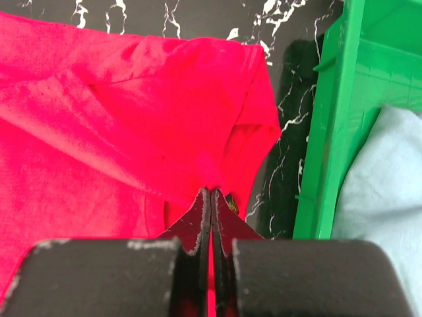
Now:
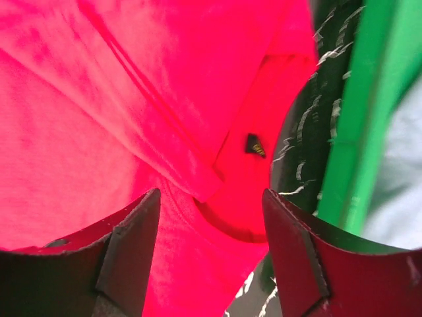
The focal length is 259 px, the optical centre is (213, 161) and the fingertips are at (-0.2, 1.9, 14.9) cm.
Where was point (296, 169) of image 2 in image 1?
[268, 222]
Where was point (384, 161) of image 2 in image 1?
[344, 214]
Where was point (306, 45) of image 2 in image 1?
[270, 118]
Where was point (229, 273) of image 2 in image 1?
out of view
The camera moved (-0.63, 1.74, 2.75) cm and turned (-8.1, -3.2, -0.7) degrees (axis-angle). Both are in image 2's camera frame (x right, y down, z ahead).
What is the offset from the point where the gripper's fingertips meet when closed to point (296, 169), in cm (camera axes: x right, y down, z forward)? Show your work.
In image 1: (268, 222)
Lens distortion: small
Without the rotation = (268, 222) rotated by (8.1, 3.2, 0.7) degrees = (281, 186)
Shift in y = 186 − 169 = 17 px
Pixels from centre = 186 − 161 = 25 px
Depth = (focal length × move down − pixels from centre × move ahead) / shift = (259 × 1.74 − 25 × 2.75) / 17 = (450.66 − 68.75) / 17 = 381.91 / 17 = 22.5 cm
Right of the camera = (x − centre x) × depth / focal length = (296 − 213) × 22.5 / 259 = 7.2 cm
Down from the camera = (y − centre y) × depth / focal length = (169 − 161) × 22.5 / 259 = 0.7 cm
Offset = (right, down, depth) − fingertips = (7.2, 0.7, 22.5) − (-0.2, 1.9, 14.9) = (7.4, -1.2, 7.6) cm
Between the fingers? no
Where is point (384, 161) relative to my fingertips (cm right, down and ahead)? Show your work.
In image 1: (344, 214)
Lens distortion: small
Without the rotation = (344, 214) rotated by (8.1, 3.2, 0.7) degrees = (359, 179)
Shift in x = 359 − 384 = -25 px
Pixels from centre = 359 − 213 = 146 px
Depth = (focal length × move right − pixels from centre × move ahead) / shift = (259 × (-0.63) − 146 × 2.75) / (-25) = (-163.17 − 401.5) / (-25) = -564.67 / (-25) = 22.6 cm
Right of the camera ≈ 15.1 cm
Down from the camera ≈ 0.0 cm
Offset = (right, down, depth) − fingertips = (15.1, 0.0, 22.6) − (-0.2, 1.9, 14.9) = (15.3, -1.9, 7.7) cm
Between the fingers? no
